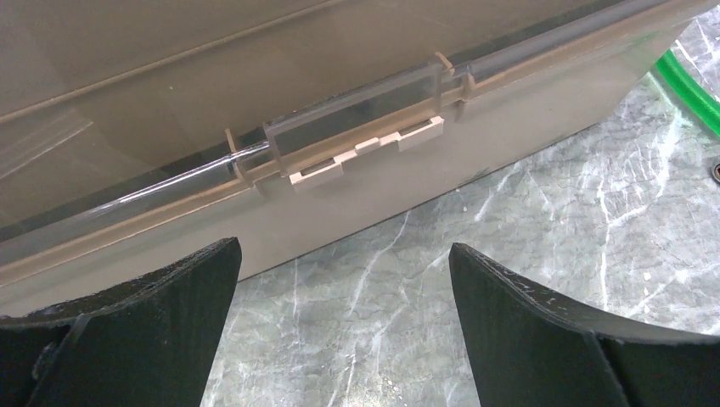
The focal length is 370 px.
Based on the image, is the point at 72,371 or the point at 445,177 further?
the point at 445,177

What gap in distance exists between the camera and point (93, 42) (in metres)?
0.118

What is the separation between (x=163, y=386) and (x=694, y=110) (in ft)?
1.174

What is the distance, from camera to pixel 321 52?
156mm

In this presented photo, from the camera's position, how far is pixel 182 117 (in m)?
0.155

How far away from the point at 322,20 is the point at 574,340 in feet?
0.454

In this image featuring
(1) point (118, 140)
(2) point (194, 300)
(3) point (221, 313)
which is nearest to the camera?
(2) point (194, 300)

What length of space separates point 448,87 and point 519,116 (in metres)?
0.069

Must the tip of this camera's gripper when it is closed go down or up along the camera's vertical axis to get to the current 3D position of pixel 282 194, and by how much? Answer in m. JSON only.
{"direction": "up", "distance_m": 0.023}

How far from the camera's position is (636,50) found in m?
0.202

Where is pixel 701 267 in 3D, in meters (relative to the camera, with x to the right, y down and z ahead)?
(0.202, 0.036, 0.214)

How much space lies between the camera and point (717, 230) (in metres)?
0.224

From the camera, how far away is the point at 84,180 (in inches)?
6.23

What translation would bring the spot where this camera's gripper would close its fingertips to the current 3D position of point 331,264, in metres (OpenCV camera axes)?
(-0.012, 0.021, 0.092)

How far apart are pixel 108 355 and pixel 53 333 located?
0.016 m

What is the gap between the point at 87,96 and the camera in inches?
5.17

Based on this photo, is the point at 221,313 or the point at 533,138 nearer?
the point at 221,313

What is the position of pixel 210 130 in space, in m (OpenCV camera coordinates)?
(-0.067, -0.034, 0.165)

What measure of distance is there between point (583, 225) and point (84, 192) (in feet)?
0.914

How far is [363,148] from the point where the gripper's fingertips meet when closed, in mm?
43

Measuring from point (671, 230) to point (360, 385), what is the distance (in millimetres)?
214

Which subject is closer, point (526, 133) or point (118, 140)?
point (118, 140)

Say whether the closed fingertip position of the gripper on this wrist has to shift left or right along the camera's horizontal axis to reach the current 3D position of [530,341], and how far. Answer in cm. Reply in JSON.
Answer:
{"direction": "right", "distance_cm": 4.4}

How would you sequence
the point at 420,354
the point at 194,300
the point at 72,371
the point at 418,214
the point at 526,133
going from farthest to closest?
1. the point at 418,214
2. the point at 526,133
3. the point at 420,354
4. the point at 194,300
5. the point at 72,371

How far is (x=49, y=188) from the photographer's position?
6.06 inches

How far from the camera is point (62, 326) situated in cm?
6.2

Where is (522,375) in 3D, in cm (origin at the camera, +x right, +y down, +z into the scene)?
(3.7, 3.9, 8.3)
